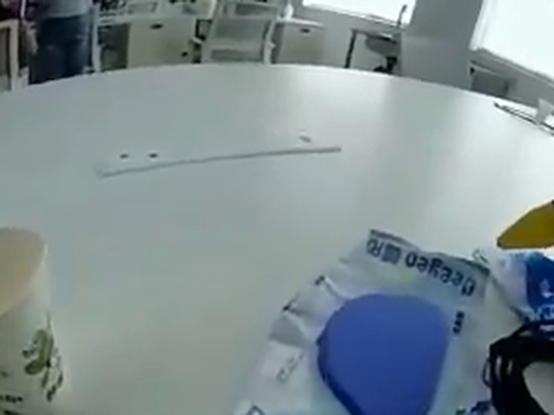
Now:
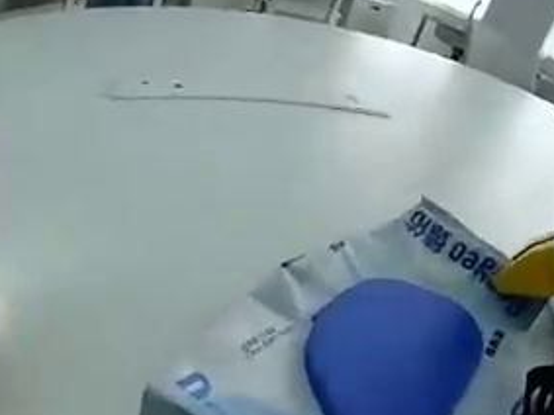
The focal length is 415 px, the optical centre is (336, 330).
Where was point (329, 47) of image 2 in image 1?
[276, 88]
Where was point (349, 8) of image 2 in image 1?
[281, 36]
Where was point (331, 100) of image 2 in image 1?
[289, 144]
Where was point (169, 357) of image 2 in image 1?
[215, 381]
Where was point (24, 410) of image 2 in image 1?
out of view
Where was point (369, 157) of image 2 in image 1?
[330, 193]
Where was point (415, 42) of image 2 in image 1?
[349, 58]
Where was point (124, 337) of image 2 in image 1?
[176, 373]
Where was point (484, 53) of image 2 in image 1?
[416, 57]
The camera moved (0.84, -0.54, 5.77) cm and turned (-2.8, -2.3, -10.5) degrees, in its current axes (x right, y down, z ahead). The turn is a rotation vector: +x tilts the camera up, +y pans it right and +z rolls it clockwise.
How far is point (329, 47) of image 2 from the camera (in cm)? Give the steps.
Same point in image 1: (276, 88)
Lens distortion: too large to triangulate
Depth by eye ≈ 59.7 cm
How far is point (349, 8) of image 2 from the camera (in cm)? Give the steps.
Same point in image 1: (281, 36)
Lens distortion: too large to triangulate
Depth by eye ≈ 244.3 cm
